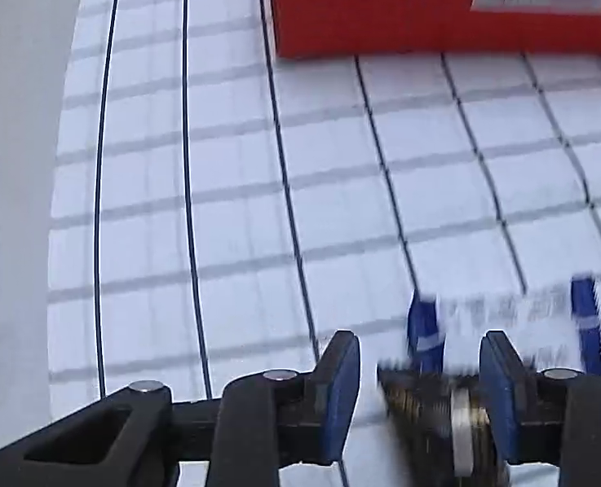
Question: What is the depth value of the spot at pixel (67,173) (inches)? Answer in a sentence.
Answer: It's about 11.9 in away.

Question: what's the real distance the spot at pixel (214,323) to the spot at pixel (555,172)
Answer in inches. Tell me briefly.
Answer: Roughly 7.0 in in a straight line.

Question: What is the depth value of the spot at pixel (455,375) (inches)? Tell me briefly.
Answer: Close to 8.8 in.

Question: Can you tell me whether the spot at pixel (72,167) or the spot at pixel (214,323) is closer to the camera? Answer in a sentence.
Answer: The spot at pixel (214,323) is the nearer one.

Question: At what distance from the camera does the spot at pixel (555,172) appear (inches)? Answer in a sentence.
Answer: It's 11.0 in away.

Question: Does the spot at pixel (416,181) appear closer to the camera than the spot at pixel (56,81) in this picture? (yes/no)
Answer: Yes

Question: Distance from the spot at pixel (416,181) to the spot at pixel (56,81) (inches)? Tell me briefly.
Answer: Somewhere around 8.5 in.

